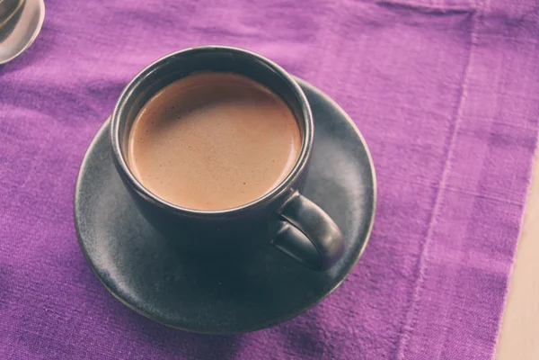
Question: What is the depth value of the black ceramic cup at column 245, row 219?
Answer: It's about 35.1 cm away.

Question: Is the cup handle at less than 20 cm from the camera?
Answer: No.

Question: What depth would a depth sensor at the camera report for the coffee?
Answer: Roughly 38.8 cm from the viewpoint.

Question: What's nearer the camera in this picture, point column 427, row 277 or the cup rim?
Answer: I'd say the cup rim.

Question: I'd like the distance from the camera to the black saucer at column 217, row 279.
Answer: 38.5 cm or so.

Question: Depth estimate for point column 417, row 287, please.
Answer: Roughly 41.5 cm.

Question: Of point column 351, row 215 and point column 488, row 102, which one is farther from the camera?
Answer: Point column 488, row 102, by depth.

